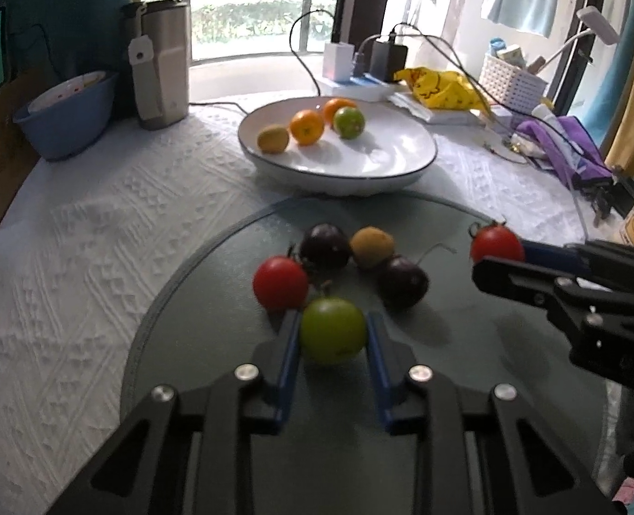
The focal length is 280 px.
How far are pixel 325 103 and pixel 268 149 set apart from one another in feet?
0.367

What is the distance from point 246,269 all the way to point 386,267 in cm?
8.0

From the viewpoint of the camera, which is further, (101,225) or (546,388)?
(101,225)

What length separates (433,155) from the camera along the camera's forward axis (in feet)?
0.674

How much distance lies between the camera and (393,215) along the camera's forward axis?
202mm

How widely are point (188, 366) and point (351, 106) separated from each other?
257 millimetres

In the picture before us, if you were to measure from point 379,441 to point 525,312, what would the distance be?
13.1cm

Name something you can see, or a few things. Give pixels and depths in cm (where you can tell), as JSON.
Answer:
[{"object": "steel tumbler", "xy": [161, 77], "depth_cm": 23.1}, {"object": "white plate", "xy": [392, 160], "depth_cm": 24.0}, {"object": "blue bowl", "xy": [69, 119]}, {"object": "small yellow fruit", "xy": [273, 138], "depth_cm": 22.3}, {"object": "green fruit", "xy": [350, 121], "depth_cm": 24.3}, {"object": "green tomato", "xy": [331, 330], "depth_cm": 10.8}]

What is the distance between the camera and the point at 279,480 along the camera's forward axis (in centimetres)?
9.2

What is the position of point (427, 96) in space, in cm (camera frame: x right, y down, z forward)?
(14.7, -21.8, 31.3)

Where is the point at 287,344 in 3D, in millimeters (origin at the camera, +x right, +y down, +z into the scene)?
(-11, 31, 97)

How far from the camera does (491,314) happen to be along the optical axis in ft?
0.494

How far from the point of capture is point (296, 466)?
0.318ft

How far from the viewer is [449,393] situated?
6.7 cm

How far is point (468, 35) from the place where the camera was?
4.351ft

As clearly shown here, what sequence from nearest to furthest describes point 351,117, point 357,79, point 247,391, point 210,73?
1. point 247,391
2. point 351,117
3. point 357,79
4. point 210,73

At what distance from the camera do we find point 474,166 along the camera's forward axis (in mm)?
269

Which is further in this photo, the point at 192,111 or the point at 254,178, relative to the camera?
the point at 192,111
